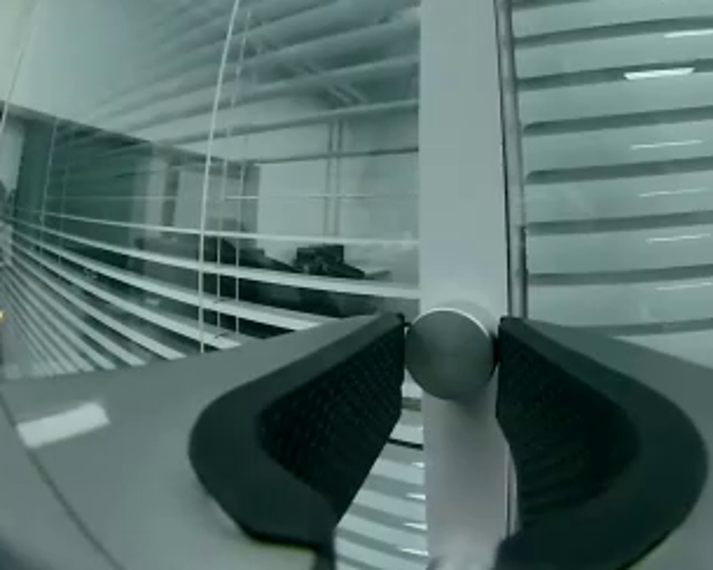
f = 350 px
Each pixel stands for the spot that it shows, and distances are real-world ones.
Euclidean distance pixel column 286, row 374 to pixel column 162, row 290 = 25.3 centimetres
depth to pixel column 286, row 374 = 8.3 centimetres
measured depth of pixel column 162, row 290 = 29.3 centimetres
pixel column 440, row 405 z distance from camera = 14.8 centimetres
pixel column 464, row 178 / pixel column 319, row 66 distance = 13.1 centimetres
